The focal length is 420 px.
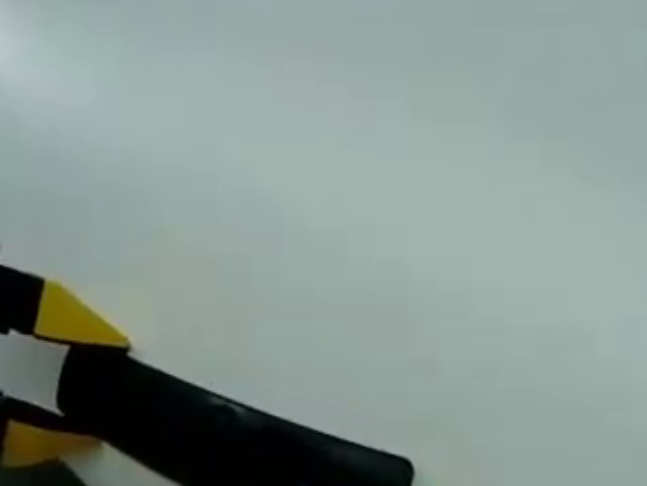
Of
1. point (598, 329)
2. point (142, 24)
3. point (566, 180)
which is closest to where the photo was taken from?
point (598, 329)

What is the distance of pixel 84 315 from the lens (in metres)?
0.143

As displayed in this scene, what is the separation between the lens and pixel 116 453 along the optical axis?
151mm

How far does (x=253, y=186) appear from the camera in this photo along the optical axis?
177 mm

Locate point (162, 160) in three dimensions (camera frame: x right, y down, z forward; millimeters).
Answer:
(-80, -43, 197)

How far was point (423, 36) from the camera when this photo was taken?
18.7 cm

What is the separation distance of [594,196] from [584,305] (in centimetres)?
4.5

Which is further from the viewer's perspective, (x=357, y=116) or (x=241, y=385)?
(x=357, y=116)

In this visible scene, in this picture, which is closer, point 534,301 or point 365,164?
point 534,301

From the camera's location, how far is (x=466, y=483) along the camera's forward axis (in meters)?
0.119

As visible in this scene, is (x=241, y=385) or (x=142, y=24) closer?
(x=241, y=385)

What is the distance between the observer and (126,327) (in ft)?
0.557

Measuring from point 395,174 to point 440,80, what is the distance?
0.177ft

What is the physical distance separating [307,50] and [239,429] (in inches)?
6.98

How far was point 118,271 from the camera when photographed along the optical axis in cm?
18.1

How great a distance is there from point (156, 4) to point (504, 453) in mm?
337

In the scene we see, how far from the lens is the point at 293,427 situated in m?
0.132

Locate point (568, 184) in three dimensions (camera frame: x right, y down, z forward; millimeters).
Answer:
(97, -26, 147)

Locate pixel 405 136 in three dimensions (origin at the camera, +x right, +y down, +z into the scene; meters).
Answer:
(0.034, -0.045, 0.169)

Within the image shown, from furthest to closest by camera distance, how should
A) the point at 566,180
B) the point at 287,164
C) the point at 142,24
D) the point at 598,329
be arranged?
1. the point at 142,24
2. the point at 287,164
3. the point at 566,180
4. the point at 598,329

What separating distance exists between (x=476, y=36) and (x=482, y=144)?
6.6 centimetres

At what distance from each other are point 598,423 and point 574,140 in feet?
0.371

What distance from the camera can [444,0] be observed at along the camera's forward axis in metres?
0.194
